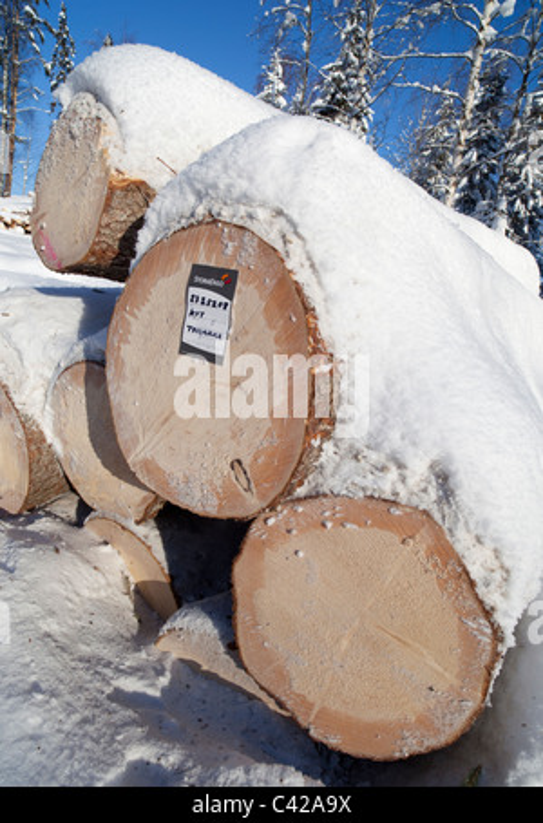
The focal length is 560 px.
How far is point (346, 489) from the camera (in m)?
0.633
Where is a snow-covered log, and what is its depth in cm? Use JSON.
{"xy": [201, 389], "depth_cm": 69.4}
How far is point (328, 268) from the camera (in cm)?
63.9
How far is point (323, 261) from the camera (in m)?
0.639
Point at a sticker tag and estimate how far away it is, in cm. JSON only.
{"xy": [209, 312], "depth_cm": 67.8}
